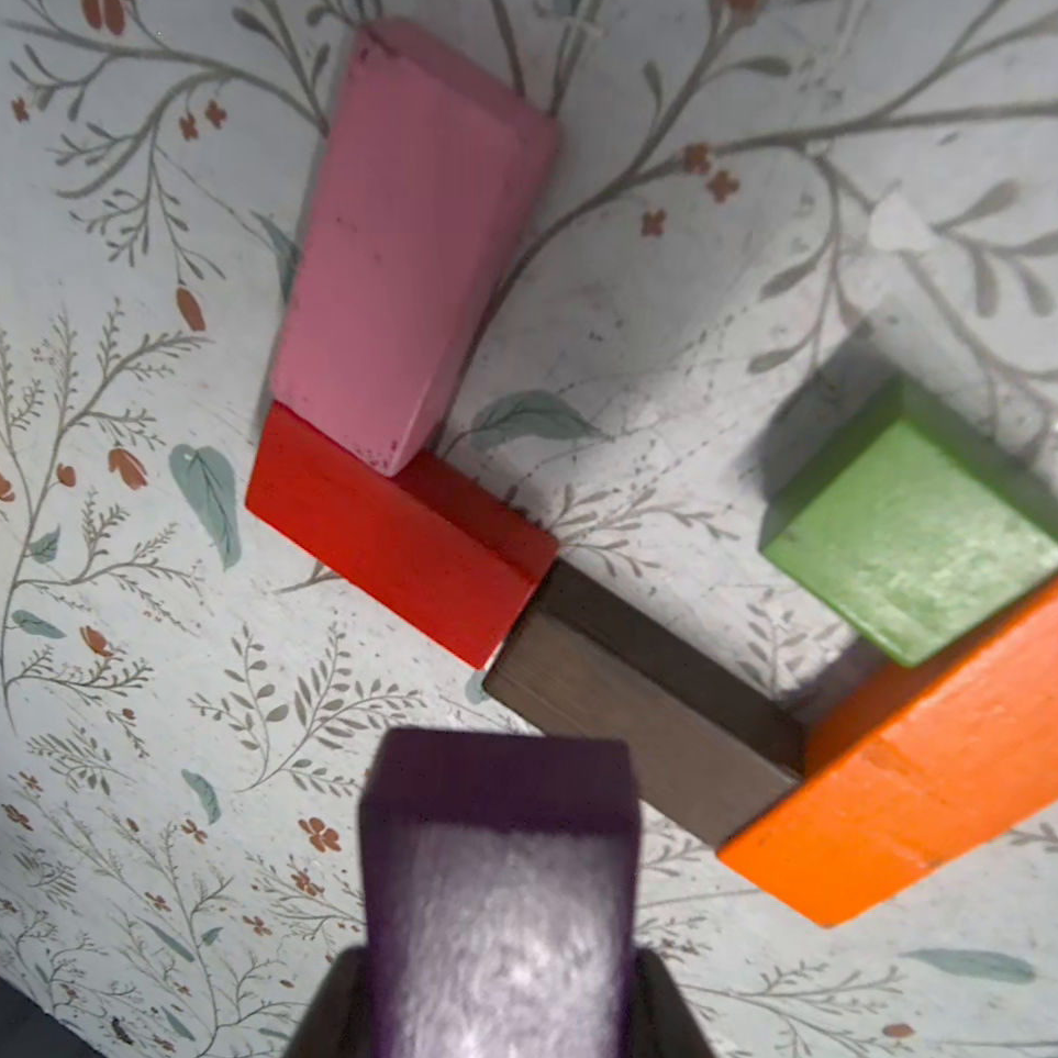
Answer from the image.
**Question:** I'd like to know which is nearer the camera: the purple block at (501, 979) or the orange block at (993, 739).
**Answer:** purple block

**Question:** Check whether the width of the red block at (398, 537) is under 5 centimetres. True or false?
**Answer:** True.

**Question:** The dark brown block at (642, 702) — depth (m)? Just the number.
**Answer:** 0.146

